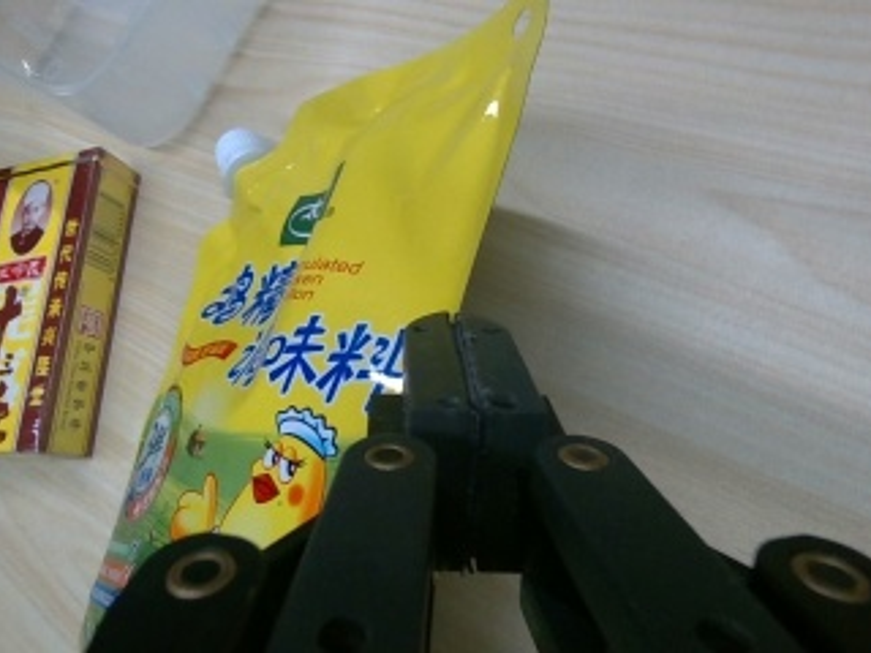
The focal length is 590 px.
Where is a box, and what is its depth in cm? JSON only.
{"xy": [20, 384], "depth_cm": 21.1}
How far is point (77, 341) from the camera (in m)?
0.22
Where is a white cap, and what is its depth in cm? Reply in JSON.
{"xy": [240, 145], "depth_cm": 22.0}
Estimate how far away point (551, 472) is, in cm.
7.0
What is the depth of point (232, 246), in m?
0.21
